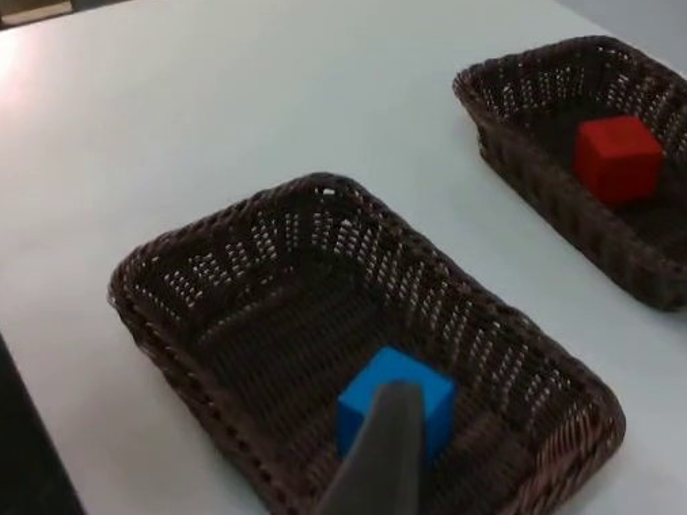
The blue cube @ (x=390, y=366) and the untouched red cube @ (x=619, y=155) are 27.2 cm apart.
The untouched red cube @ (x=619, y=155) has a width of 6.7 cm.
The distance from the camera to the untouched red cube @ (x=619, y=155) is 63.4 cm.
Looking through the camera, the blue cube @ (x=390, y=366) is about 47.4 cm away.
